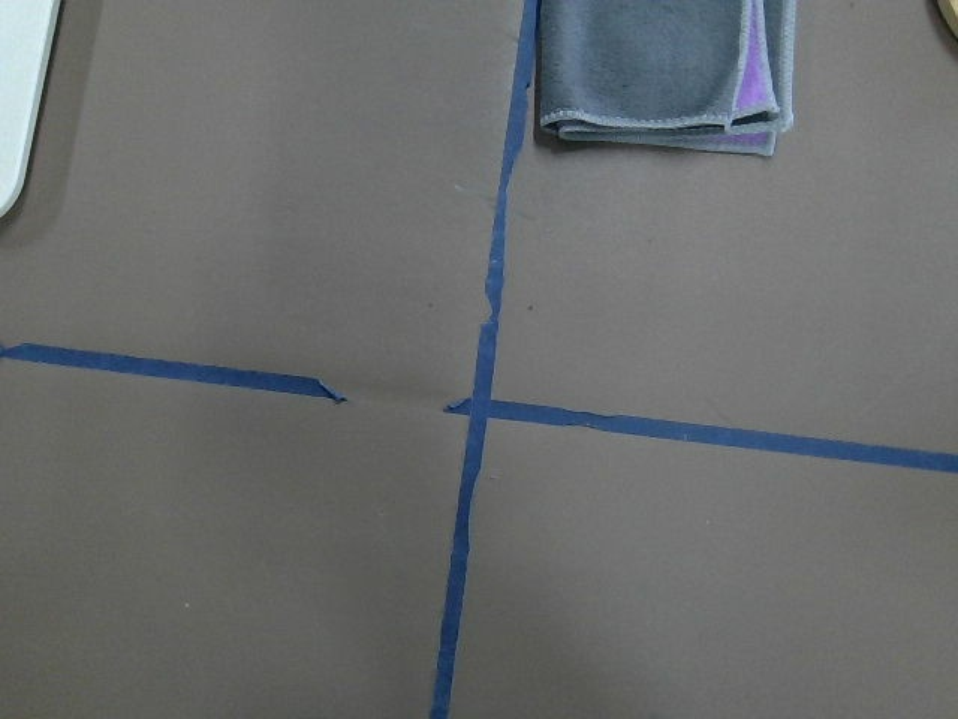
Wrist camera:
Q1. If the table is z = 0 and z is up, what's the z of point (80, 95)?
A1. 0mm

